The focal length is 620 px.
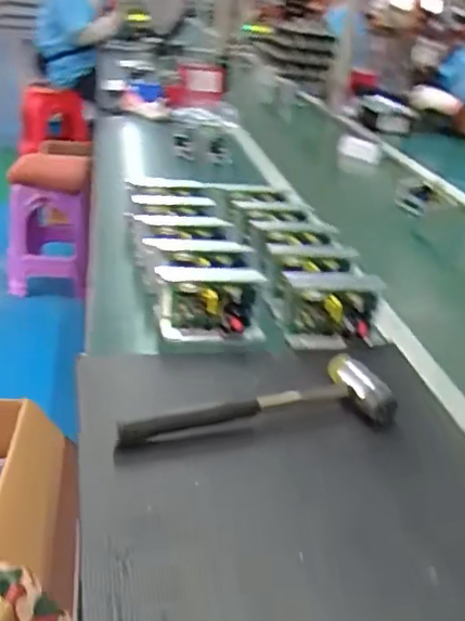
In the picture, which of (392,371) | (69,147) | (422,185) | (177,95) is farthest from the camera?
(69,147)

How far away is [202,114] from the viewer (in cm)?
204.7

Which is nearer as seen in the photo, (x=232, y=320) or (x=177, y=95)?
(x=232, y=320)

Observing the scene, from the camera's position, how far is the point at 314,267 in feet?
2.900

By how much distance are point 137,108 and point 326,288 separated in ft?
4.719

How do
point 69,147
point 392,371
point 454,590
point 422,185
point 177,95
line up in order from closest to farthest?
point 454,590
point 392,371
point 422,185
point 177,95
point 69,147

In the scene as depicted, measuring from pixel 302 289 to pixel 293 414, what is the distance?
0.202m

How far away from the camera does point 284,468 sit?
1.940 ft

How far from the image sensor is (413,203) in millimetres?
1454

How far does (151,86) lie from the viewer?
7.045 ft

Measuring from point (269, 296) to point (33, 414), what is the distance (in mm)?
372

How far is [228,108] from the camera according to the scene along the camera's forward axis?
2.125 meters

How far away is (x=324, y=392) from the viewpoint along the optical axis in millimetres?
667

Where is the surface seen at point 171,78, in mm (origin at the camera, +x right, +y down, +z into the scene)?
(-198, -748, 2102)

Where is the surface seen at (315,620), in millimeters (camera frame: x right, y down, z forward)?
(71, 261, 501)

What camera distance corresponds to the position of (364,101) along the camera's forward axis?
2231 mm

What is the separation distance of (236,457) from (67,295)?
1.973 metres

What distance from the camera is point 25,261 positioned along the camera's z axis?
7.768 ft

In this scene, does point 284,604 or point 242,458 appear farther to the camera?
point 242,458

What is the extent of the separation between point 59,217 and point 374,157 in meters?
1.243

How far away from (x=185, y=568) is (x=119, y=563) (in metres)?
0.060

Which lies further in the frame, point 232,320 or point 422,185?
point 422,185

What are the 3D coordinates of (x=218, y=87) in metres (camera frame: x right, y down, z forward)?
(-0.042, -0.653, 1.907)
